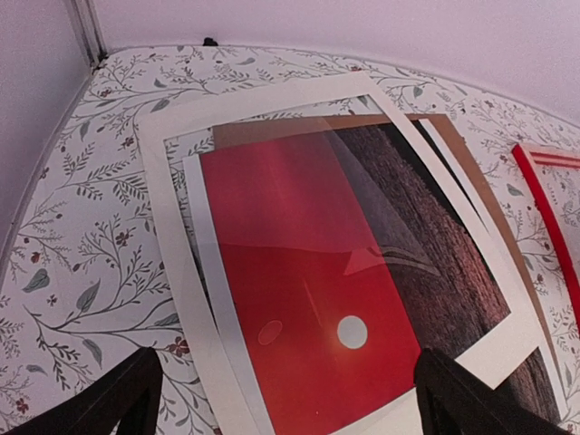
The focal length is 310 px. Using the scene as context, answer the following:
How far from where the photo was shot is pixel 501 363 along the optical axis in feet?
0.706

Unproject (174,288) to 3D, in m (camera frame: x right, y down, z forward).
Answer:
(-0.089, 0.059, 0.228)

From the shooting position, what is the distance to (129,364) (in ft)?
0.251

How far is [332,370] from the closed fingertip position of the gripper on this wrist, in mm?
136

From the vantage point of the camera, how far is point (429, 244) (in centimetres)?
26.9

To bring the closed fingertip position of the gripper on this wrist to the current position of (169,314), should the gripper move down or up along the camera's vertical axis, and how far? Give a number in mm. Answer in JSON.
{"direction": "down", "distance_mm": 27}

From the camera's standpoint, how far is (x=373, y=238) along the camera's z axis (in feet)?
0.871

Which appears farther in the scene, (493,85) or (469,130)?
(493,85)

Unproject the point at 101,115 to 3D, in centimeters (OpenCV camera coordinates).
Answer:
(-22.2, -11.7, 31.2)

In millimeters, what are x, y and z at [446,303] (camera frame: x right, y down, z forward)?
(142, 80, 242)

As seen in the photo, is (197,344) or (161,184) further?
(161,184)

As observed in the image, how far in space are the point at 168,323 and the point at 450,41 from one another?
0.521 m

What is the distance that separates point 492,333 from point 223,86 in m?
0.397

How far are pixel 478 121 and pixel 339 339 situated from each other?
1.218ft

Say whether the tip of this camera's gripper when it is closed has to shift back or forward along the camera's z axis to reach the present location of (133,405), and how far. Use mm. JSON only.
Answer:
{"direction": "back", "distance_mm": 17}

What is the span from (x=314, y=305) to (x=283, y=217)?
80 mm

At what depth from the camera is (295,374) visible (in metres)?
0.205

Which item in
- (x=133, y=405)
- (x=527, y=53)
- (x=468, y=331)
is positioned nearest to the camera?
(x=133, y=405)

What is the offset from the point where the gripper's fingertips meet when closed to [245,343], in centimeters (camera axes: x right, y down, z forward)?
(-3.1, 4.4, 11.9)

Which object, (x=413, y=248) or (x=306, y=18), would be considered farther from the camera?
(x=306, y=18)

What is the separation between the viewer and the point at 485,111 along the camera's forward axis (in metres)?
0.400

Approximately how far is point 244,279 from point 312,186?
10.8 cm

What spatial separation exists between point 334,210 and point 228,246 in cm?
9.9

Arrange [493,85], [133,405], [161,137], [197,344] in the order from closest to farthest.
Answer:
[133,405]
[197,344]
[161,137]
[493,85]

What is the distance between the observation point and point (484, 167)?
13.31 inches

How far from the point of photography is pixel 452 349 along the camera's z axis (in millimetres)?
222

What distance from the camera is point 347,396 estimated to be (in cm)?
19.9
